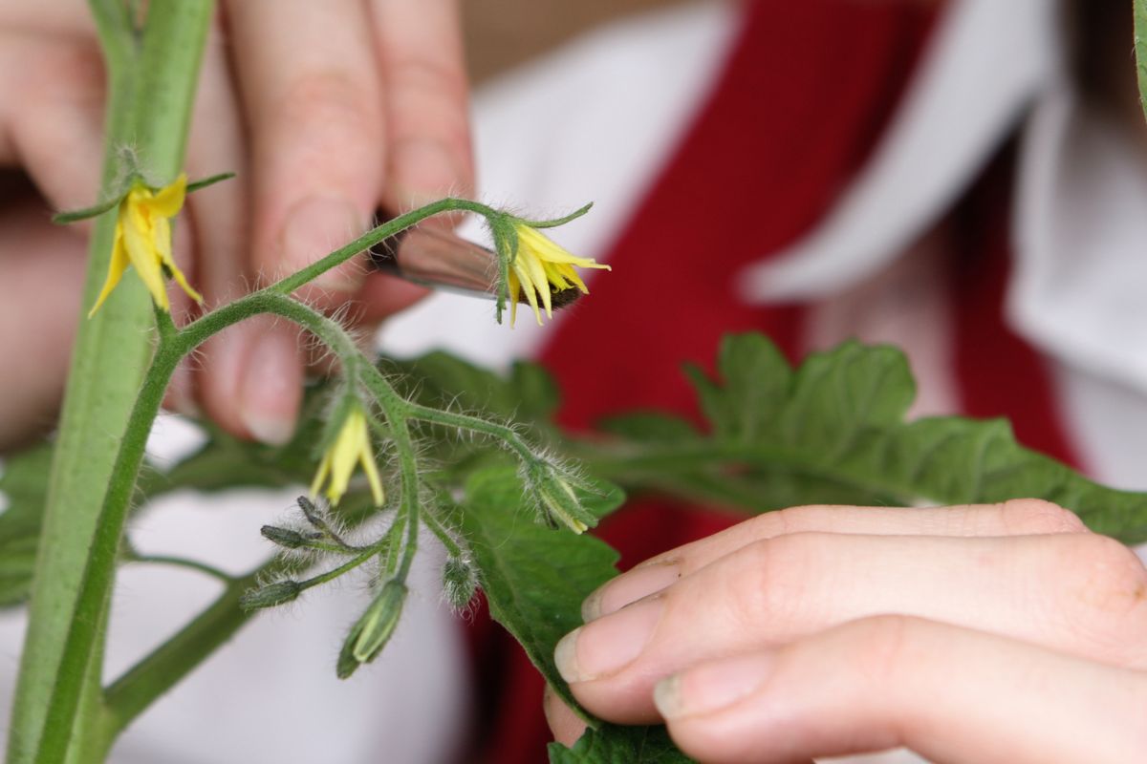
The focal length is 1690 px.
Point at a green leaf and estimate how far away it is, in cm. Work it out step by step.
Pixel: (533, 564)
Edges: (497, 466), (593, 723)
Size in the image = √((593 - 497)² + (723 - 466)²) = 274 px
True size ≈ 3.4 cm
Distance = focal length × true size / size in the image = 1690 × 3.4 / 274 = 21.0 cm
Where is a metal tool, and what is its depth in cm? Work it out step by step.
Pixel: (446, 264)
Edges: (375, 245), (577, 298)
Size in the image = √((577 - 375)² + (298 - 245)²) = 209 px
True size ≈ 2.9 cm
Distance = focal length × true size / size in the image = 1690 × 2.9 / 209 = 23.4 cm
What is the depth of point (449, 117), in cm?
30.7
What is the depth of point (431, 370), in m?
0.283
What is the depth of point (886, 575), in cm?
19.8
